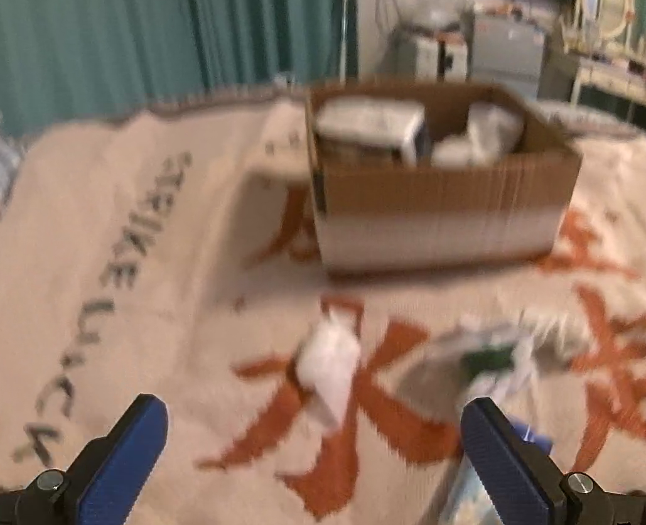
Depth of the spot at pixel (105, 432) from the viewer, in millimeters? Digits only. 215
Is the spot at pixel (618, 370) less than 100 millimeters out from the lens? No.
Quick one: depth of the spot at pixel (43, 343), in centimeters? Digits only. 27.3
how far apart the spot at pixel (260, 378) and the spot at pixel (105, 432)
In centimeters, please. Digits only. 11.8
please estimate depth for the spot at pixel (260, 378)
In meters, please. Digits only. 0.247
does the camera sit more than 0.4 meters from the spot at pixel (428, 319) No.
